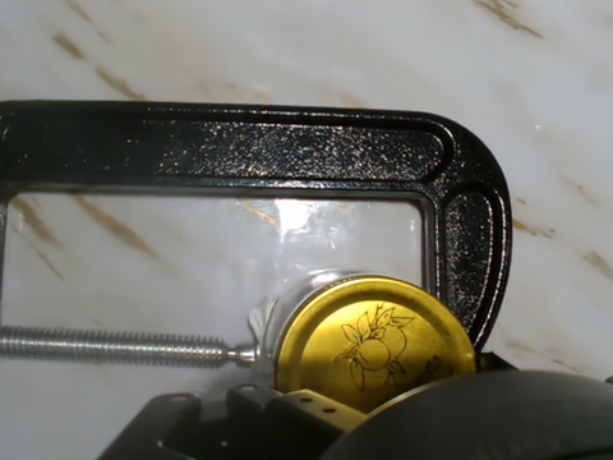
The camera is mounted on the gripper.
How far away from the viewer does the black C-clamp at (203,146) sit? A rough figure will do. Spell it out.
Answer:
two hundred ninety-five millimetres
Does pixel (13,134) lie beyond 700 millimetres of the camera? Yes or no?
Answer:
no
What's the distance to pixel (256,22) from the camera position? A rough figure will do. Spell it out.
Answer:
three hundred sixteen millimetres
Can you tell how far pixel (401,251) is from the camera? A rough figure will do. Spell it out.
Answer:
three hundred ten millimetres
Work out how far pixel (47,147) is from the camera's viewpoint. A rough figure will do. Spell it out.
Answer:
two hundred eighty-nine millimetres
